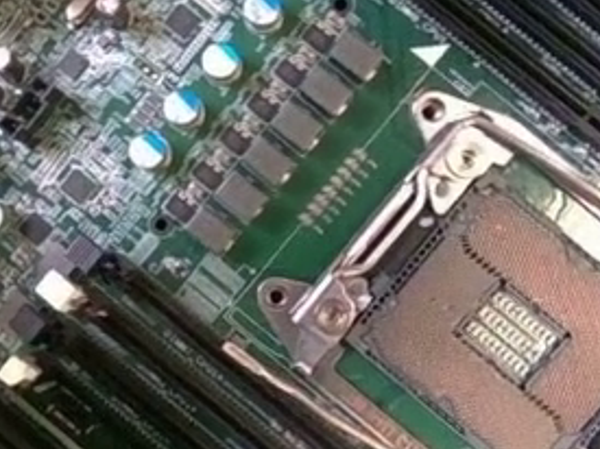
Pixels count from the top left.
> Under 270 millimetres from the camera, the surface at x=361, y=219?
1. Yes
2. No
1.
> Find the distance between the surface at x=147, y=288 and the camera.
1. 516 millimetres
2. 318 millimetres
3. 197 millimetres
3.
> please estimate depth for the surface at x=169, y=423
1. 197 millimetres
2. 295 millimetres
1.
